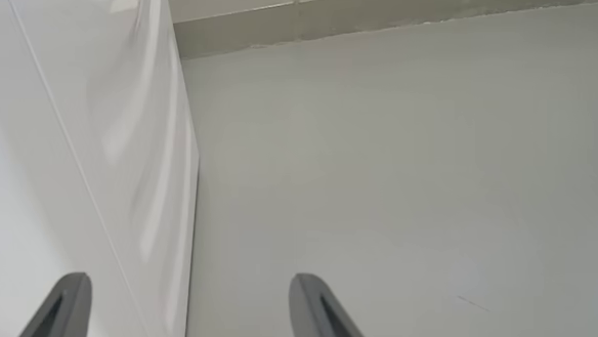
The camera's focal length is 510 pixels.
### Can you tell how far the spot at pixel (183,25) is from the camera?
91.5 cm

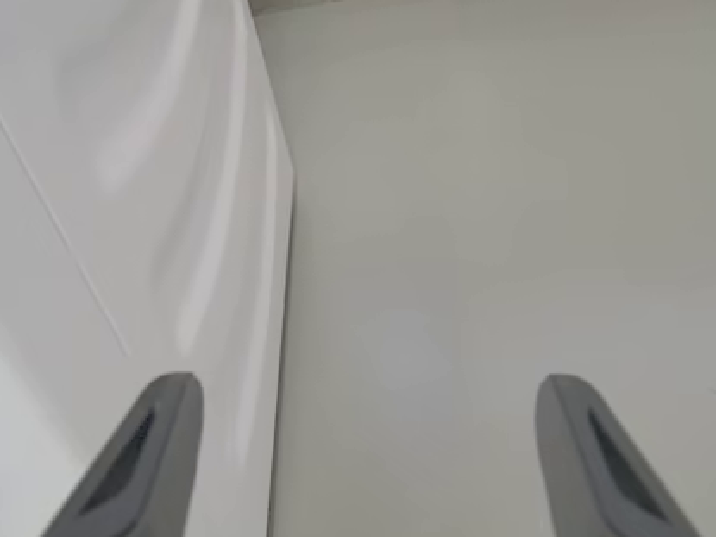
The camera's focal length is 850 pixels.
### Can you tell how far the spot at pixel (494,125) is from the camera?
74.5 cm

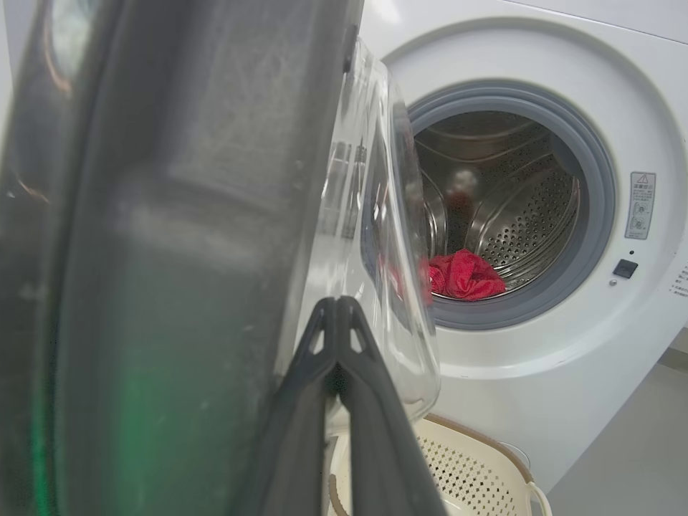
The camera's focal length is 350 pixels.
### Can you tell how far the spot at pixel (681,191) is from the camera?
39.4 cm

